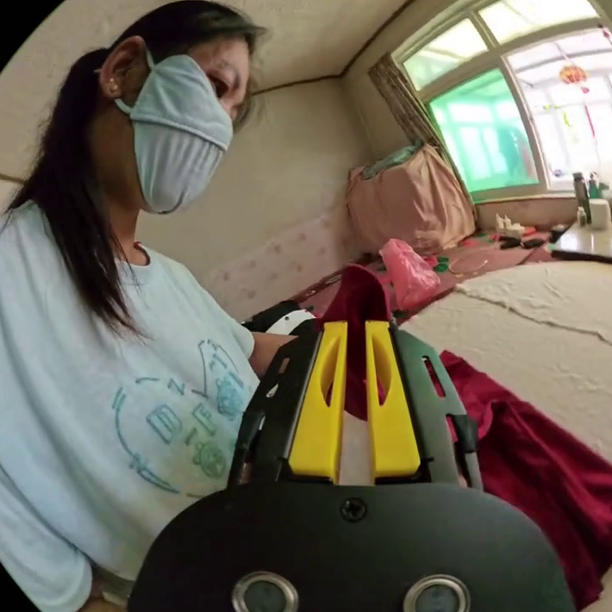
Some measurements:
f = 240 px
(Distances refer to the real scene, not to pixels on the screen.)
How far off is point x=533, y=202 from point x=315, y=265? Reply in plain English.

The segment joining point x=315, y=265 and point x=533, y=202 has a length of 77.1 inches.

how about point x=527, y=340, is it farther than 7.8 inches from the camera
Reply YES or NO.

YES

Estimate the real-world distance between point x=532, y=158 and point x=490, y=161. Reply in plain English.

In the real scene, point x=532, y=158 and point x=490, y=161 are separated by 14.5 inches, point to point.

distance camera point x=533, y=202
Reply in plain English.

The distance from the camera to point x=533, y=202 comes out to 40.0 inches.

